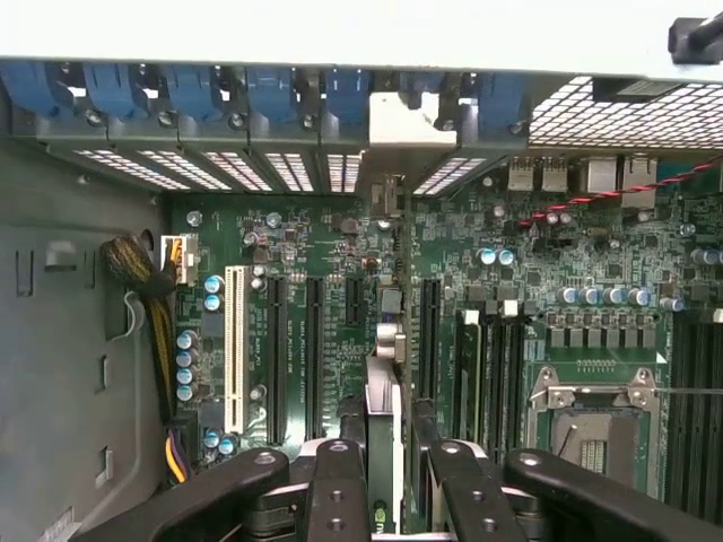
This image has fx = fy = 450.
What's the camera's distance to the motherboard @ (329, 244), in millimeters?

238 millimeters

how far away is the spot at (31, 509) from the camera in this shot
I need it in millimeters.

138 millimeters

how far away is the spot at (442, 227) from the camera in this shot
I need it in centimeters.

24.0 centimeters

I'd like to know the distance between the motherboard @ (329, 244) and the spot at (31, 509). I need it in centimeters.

16.0 centimeters

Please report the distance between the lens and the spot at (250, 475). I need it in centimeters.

9.2 centimeters

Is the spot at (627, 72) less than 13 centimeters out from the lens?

yes

